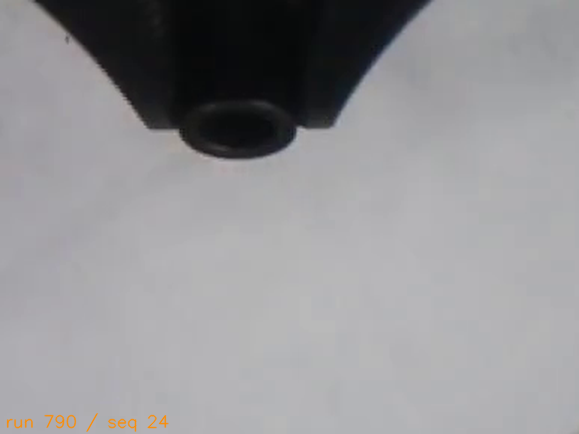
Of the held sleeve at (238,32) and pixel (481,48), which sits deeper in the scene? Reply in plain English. pixel (481,48)
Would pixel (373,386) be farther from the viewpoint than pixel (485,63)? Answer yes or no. yes
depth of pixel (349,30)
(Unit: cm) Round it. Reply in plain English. About 9 centimeters from the camera.
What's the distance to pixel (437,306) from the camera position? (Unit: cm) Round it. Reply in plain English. It's 49 centimeters away.
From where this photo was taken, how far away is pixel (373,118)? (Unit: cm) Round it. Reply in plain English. The depth is 41 centimeters.
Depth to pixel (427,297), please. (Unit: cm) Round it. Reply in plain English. Roughly 49 centimeters.
